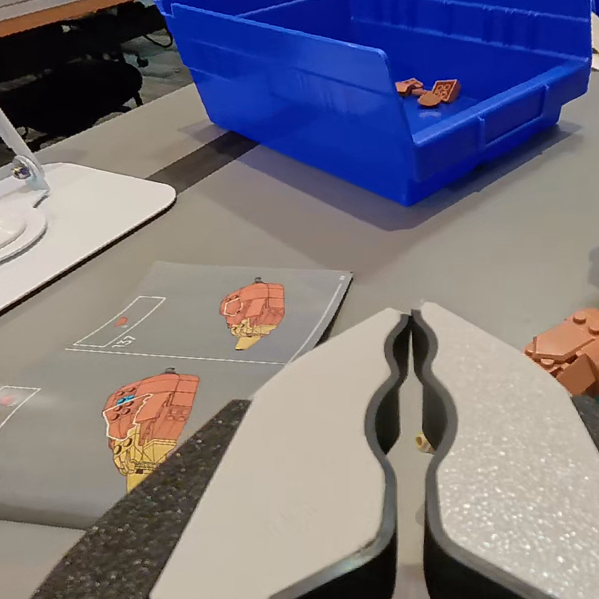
Prompt: Tell me the distance from the viewpoint to point 331,209. I need it in centimeters.
Response: 39.6

Prompt: how much deeper in the frame is the blue bin seen at 329,69 than point 155,385
I need it in centimeters.
Response: 11.2

Prompt: Is the instruction booklet seen at 161,377 nearer the camera than point 454,221, or is it the reverse?
Response: instruction booklet seen at 161,377

